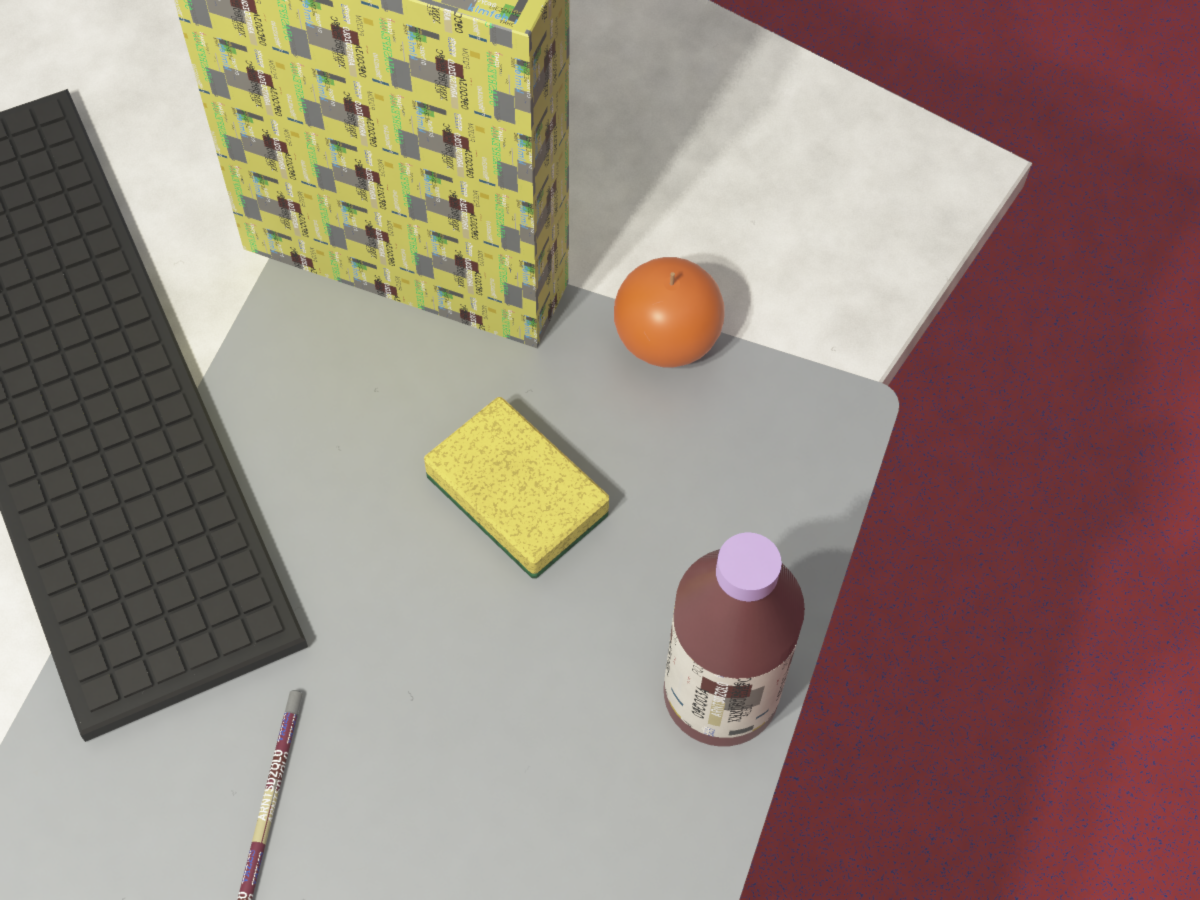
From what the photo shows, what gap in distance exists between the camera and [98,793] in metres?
0.946

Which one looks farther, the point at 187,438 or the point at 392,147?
the point at 187,438

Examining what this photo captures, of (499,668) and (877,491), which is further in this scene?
(877,491)

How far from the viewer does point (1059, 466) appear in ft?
6.640

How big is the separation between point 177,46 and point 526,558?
0.464 m

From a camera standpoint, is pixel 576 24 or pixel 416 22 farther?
pixel 576 24

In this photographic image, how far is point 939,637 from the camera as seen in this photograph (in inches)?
75.59

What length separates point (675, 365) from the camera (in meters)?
1.056

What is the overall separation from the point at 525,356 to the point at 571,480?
0.347ft

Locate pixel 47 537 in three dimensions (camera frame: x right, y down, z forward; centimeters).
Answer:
(-31.5, 5.0, 100.0)

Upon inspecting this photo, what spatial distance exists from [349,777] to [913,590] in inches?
43.50

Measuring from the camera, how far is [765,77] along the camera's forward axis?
3.911ft

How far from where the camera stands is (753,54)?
1.202m

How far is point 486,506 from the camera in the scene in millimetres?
1005

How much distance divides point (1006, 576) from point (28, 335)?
3.988ft

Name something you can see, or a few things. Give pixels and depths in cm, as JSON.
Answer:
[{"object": "sponge", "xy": [517, 487], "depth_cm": 101.2}]

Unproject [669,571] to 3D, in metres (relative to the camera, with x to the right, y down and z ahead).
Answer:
(0.040, 0.070, 1.015)

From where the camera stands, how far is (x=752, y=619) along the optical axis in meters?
0.845
